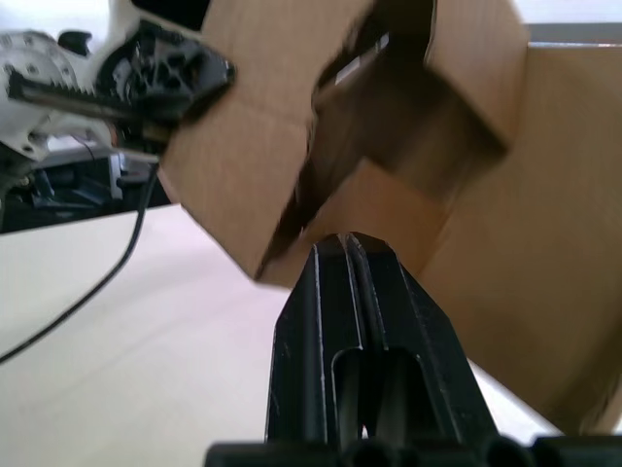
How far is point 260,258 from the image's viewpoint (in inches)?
3.82

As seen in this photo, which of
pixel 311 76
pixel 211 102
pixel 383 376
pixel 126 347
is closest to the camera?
pixel 383 376

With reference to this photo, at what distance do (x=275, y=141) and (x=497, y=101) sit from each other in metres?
0.061

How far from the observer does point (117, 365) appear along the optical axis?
0.317 metres

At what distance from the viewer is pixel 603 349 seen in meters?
0.090

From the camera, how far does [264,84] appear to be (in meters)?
0.108

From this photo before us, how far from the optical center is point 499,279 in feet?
0.351

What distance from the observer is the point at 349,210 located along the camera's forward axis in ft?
0.370

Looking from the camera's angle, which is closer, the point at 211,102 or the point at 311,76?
the point at 311,76

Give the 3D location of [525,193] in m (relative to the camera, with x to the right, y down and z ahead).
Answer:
(0.060, -0.011, 0.107)

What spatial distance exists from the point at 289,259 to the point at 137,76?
0.108 meters

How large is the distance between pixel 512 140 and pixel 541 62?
0.076ft

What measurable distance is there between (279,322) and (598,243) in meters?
0.082

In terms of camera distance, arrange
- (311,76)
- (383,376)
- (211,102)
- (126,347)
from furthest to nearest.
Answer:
1. (126,347)
2. (211,102)
3. (311,76)
4. (383,376)

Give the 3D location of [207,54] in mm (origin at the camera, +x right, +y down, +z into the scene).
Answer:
(-34, -58, 126)

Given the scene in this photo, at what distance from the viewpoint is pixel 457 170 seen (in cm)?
12.6

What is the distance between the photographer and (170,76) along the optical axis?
0.134m

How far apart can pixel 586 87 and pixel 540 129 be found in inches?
0.58

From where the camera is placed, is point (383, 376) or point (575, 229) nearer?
point (383, 376)

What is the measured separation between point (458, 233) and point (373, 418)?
0.070m

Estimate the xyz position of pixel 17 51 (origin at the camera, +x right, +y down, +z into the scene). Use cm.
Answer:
(-16.0, -9.9, 20.7)

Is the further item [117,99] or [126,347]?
[126,347]

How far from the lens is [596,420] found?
8.9cm
